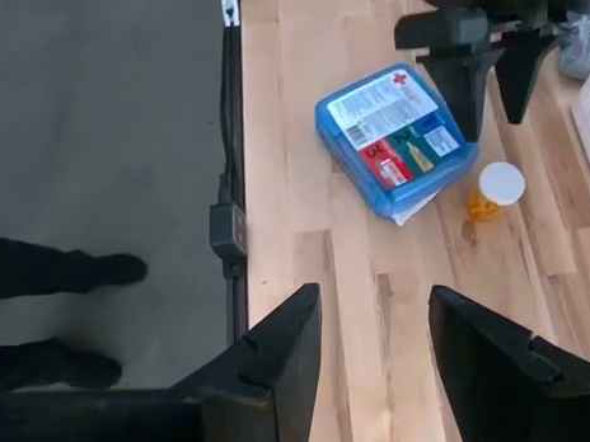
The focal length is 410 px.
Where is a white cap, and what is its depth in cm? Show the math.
Location: (502, 183)
Opposite edges: (480, 184), (524, 184)
Apparent size = 524 − 480 = 44 px
Real size ≈ 4.5 cm
Distance = focal length × real size ÷ apparent size = 410 × 4.5 ÷ 44 = 41.9 cm
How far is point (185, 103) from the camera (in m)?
1.511
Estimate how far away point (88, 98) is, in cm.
151.4
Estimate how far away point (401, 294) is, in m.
0.441
